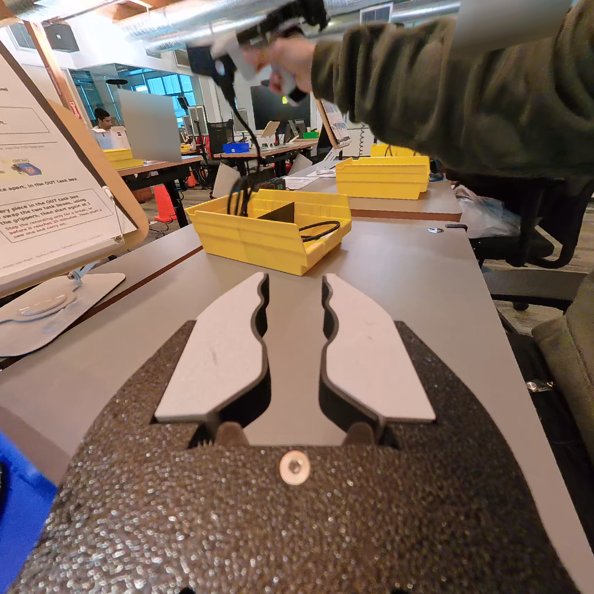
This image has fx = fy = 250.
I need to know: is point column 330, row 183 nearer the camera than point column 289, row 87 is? no
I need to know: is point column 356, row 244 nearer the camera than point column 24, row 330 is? no
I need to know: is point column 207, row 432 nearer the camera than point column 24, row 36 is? yes
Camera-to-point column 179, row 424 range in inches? 2.4
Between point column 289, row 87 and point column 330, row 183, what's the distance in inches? 28.2
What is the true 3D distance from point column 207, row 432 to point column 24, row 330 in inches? 19.5
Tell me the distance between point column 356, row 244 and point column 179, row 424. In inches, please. 21.8
